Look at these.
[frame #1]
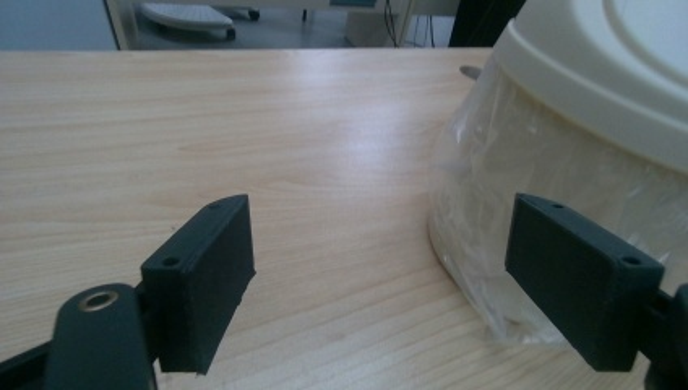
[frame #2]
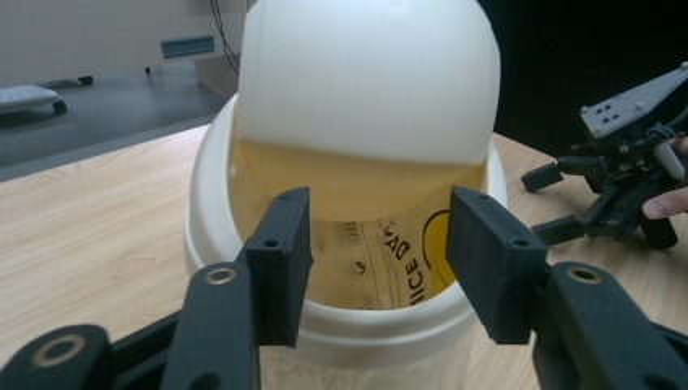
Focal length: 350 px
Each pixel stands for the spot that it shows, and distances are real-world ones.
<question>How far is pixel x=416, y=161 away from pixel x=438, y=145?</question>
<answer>10 millimeters</answer>
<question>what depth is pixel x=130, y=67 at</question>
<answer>1333 millimeters</answer>
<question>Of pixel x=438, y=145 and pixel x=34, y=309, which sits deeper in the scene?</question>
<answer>pixel x=34, y=309</answer>
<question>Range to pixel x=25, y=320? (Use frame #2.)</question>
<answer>240 millimeters</answer>
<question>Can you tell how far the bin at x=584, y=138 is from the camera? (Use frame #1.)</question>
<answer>133 millimeters</answer>
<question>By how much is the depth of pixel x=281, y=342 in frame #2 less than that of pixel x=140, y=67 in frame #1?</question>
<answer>282 millimeters</answer>
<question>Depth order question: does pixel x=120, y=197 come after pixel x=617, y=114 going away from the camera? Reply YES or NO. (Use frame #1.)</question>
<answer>YES</answer>
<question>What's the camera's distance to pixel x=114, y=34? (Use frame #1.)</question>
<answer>1246 millimeters</answer>
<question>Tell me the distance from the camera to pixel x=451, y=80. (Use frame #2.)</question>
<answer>117 millimeters</answer>
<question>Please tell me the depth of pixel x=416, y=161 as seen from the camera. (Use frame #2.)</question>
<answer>123 millimeters</answer>
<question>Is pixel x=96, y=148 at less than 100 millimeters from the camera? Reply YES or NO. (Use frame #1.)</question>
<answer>NO</answer>
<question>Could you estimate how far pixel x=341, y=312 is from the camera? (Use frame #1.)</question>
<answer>198 millimeters</answer>
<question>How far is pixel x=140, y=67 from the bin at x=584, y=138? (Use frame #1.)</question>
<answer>390 millimeters</answer>
